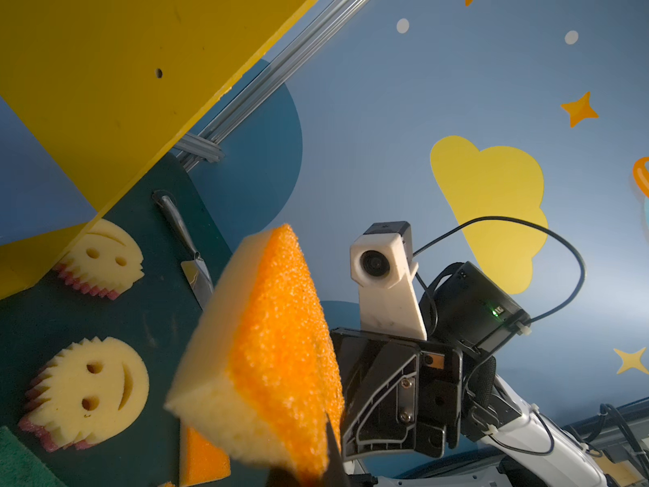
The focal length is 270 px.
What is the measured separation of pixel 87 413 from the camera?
23.2 cm

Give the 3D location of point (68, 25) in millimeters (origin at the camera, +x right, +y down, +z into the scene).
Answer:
(-188, -148, 201)

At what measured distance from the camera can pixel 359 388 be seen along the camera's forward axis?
0.165 metres

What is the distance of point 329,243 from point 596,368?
63.9 centimetres

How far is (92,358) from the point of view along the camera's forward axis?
0.860 ft

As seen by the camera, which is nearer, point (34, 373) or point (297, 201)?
point (34, 373)

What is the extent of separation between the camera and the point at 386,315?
7.82 inches

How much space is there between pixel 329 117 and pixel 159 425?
654mm

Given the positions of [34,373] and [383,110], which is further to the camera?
[383,110]

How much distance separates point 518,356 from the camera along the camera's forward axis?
64.8cm

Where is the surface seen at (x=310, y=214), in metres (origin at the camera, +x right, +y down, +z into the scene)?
(-0.041, -0.063, 0.709)

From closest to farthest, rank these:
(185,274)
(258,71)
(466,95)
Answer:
(185,274) < (466,95) < (258,71)

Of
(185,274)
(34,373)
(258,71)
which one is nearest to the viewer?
(34,373)

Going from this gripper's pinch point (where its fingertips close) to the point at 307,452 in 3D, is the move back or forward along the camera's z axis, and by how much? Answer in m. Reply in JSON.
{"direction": "back", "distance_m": 0.028}

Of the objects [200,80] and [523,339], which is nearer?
[200,80]

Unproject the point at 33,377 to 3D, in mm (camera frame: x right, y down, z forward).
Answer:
(-291, 123, 238)

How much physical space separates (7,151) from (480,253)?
0.751 meters

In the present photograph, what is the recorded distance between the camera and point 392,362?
17.3 centimetres

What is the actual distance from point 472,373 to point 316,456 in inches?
8.71

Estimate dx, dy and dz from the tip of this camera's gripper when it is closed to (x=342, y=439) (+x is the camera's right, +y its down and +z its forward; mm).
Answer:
(18, 36, 48)

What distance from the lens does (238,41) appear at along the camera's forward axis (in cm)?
20.0

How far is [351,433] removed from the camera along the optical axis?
0.480ft

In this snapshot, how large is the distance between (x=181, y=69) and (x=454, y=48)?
618 millimetres

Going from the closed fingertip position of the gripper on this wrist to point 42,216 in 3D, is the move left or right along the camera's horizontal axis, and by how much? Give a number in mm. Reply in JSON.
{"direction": "left", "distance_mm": 210}

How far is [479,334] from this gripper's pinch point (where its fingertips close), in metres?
0.201

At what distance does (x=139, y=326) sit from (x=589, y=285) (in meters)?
0.861

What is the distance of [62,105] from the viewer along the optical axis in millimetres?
217
